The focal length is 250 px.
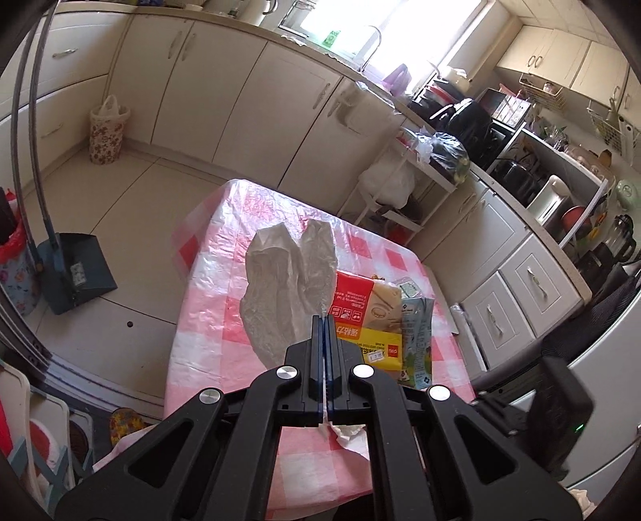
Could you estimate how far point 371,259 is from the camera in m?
0.504

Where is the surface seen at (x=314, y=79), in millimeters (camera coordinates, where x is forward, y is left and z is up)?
(867, 17, 789)

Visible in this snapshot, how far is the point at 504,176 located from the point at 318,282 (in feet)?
4.596

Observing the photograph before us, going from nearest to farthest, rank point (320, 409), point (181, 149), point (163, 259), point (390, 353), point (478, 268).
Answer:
1. point (320, 409)
2. point (390, 353)
3. point (163, 259)
4. point (478, 268)
5. point (181, 149)

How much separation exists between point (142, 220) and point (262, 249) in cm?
88.0

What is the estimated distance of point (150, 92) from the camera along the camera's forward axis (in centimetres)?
75.4

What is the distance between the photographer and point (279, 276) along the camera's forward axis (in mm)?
147

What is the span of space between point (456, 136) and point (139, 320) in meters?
1.589

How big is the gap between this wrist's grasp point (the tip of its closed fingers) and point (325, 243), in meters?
0.049

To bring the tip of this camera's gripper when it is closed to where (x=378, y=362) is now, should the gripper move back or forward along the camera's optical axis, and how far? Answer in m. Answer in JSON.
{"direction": "forward", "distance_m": 0.122}

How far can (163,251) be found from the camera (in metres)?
0.727

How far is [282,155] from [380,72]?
34.52 inches

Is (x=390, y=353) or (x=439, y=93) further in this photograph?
(x=439, y=93)

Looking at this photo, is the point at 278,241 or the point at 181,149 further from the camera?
the point at 181,149

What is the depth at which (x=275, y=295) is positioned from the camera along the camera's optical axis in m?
0.145

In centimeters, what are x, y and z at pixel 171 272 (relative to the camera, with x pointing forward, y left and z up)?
(69.8, 47.7, -4.0)

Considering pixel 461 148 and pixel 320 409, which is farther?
pixel 461 148

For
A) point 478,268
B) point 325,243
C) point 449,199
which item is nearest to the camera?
point 325,243

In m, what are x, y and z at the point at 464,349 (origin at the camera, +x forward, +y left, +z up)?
(0.806, -0.575, -0.350)

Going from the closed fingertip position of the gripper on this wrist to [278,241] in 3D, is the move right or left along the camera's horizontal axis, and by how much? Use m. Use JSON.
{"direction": "left", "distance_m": 0.025}

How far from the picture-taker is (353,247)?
502mm

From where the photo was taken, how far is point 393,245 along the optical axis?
60.3 centimetres

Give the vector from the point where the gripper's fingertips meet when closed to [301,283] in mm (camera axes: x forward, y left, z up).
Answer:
(13, 10, 21)

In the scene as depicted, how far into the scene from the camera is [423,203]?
4.130 ft

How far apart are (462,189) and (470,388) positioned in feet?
3.322

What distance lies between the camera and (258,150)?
1.085 m

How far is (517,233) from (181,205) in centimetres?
138.8
